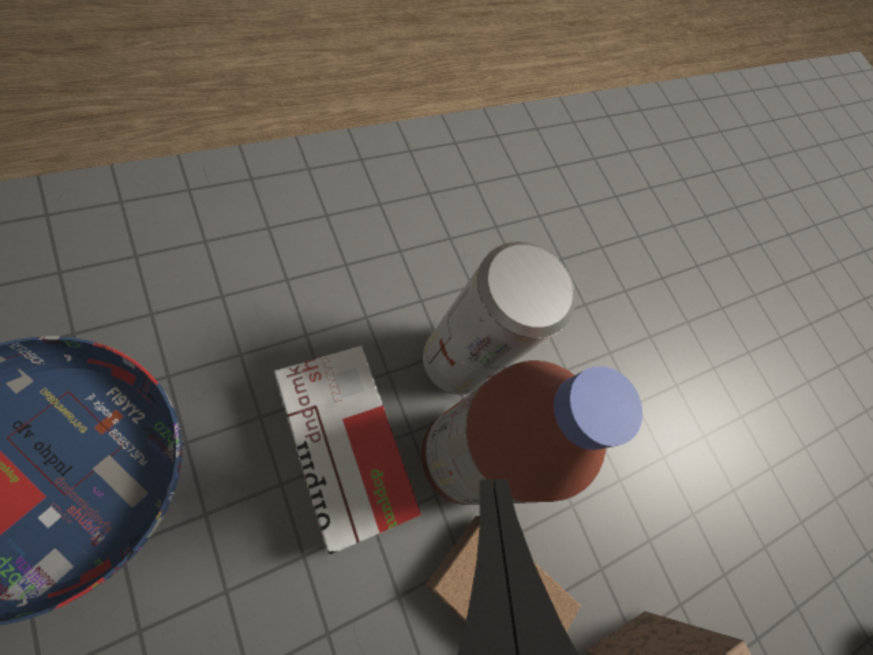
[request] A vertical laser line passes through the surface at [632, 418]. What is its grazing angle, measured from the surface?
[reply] 90°
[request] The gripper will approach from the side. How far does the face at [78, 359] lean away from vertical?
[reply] 35°
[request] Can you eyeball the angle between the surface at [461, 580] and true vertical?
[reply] 90°
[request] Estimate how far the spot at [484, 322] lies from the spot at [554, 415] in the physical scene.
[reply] 2.6 inches
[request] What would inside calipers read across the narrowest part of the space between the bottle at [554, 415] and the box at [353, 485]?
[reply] 0.7 inches
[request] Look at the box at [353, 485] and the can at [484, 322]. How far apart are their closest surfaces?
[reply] 1.7 inches
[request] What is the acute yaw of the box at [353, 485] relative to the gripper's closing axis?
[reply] 69°
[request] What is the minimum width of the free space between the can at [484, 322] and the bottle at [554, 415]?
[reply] 0.3 inches
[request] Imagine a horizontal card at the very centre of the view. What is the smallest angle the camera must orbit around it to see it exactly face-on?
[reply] 25°
